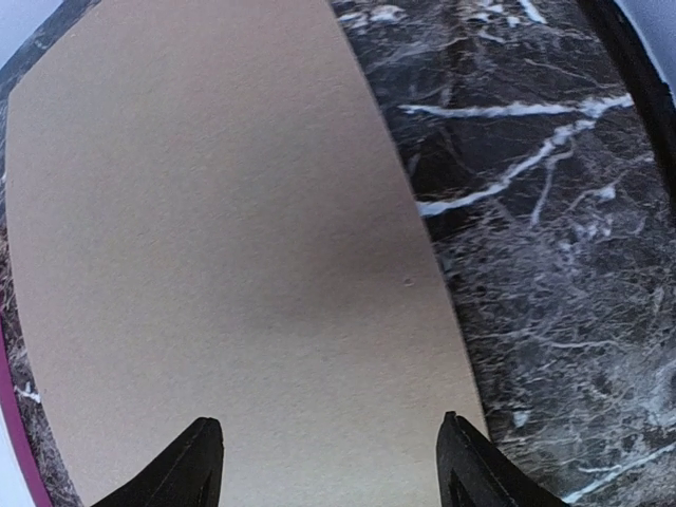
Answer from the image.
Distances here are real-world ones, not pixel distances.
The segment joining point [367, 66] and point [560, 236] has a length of 11.6 centimetres.
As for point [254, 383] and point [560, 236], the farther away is point [254, 383].
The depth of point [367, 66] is 15.5 centimetres.
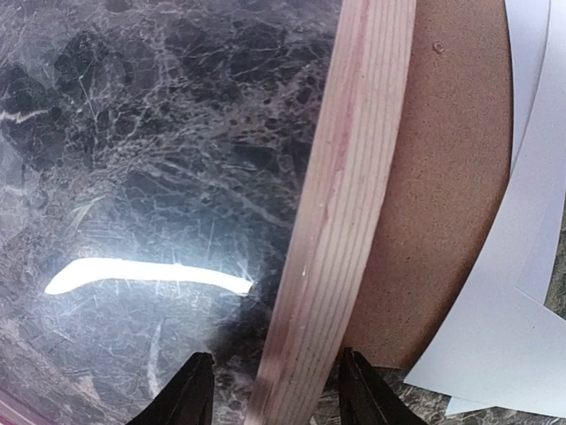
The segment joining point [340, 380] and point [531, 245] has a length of 9.2 centimetres.
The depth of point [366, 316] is 9.5 centimetres.
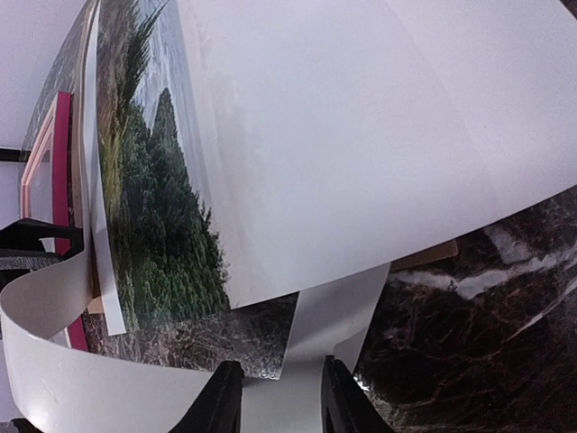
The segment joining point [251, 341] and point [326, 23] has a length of 13.2 centimetres.
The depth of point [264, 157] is 11.2 centimetres.
